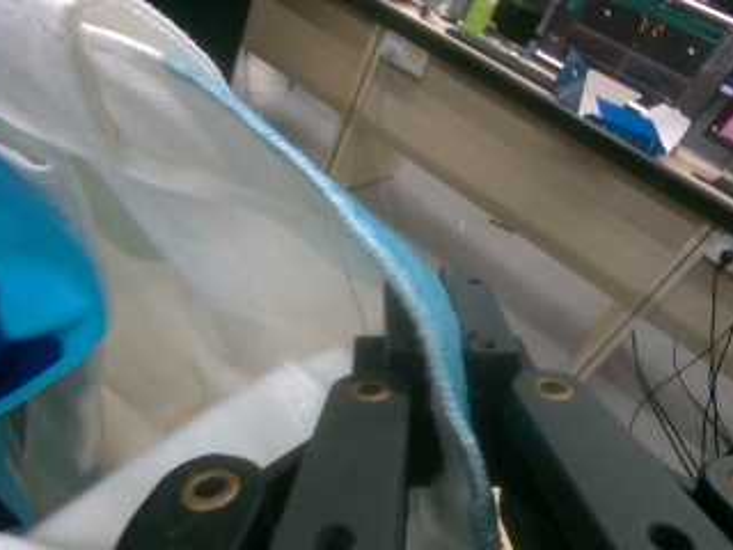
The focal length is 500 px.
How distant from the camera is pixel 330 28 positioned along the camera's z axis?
183.4 cm

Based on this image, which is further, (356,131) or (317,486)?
(356,131)

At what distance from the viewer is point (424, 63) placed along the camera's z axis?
1.700m

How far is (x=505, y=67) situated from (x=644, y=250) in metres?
0.734

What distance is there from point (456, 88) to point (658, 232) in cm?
80.1

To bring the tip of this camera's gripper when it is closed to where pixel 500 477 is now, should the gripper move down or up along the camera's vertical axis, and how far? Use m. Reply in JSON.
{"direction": "down", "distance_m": 0.025}

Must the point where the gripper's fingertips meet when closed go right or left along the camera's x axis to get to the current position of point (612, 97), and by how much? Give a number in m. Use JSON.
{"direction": "right", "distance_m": 0.732}

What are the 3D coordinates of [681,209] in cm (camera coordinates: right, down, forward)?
(94.5, -19.6, 145.1)

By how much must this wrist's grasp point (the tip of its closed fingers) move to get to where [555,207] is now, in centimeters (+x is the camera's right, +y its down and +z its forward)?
(62.6, -23.5, 154.5)

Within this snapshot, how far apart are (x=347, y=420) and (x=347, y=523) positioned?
0.017 meters

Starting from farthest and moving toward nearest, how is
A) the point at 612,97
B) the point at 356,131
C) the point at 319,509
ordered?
the point at 356,131 → the point at 612,97 → the point at 319,509

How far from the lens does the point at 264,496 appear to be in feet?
0.183

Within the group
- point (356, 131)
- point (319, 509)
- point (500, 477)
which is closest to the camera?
point (319, 509)

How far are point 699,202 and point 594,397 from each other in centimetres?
160.6

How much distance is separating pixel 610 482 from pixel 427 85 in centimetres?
182.6

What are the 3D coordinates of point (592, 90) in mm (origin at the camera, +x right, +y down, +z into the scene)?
(664, -542, 1433)

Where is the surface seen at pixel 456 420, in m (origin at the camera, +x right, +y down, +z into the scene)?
(0.014, 0.022, 0.076)

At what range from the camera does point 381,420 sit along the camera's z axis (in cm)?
6.4

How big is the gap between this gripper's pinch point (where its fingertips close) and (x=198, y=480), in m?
0.066

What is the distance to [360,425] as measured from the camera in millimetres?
64

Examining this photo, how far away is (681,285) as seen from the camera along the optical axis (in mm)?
1544

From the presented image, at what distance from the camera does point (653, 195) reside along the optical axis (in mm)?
1478

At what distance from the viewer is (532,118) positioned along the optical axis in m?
1.583

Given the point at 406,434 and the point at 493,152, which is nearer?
the point at 406,434

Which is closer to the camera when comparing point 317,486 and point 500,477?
point 317,486

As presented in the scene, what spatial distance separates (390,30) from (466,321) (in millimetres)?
1835

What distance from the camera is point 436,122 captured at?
1.766 m
